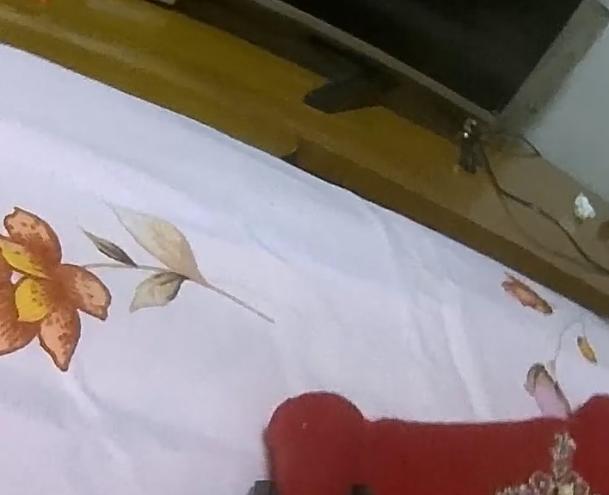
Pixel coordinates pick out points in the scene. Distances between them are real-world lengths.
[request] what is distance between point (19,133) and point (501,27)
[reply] Around 618 mm, point to point.
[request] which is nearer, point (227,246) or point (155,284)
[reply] The closer one is point (155,284).
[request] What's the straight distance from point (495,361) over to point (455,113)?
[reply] Roughly 562 mm in a straight line.
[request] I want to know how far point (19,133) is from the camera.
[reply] Somewhere near 208 mm.
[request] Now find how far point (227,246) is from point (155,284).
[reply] About 38 mm, straight-line.
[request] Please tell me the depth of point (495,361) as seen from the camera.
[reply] Somewhere near 256 mm.
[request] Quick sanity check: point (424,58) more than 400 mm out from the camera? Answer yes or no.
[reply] yes
